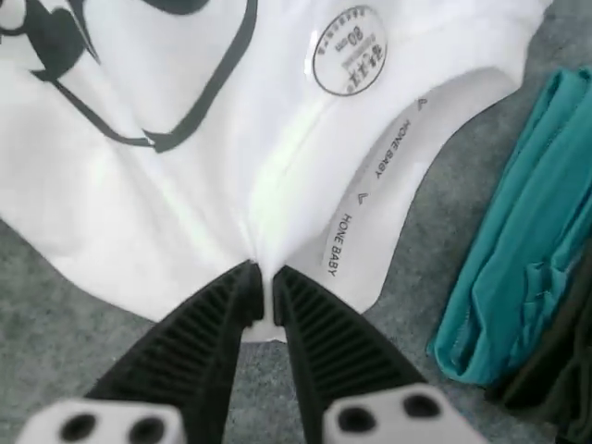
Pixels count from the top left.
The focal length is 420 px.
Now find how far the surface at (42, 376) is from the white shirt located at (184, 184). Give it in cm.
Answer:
11.0
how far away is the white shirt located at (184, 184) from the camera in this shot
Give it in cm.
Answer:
15.4
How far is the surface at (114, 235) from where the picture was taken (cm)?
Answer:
16.5
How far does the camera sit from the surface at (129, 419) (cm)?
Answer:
7.2
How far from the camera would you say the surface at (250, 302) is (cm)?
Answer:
12.0
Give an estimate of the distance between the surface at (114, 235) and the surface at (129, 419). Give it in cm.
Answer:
10.6
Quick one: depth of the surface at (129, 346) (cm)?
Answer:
18.5
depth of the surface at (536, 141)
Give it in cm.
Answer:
18.4
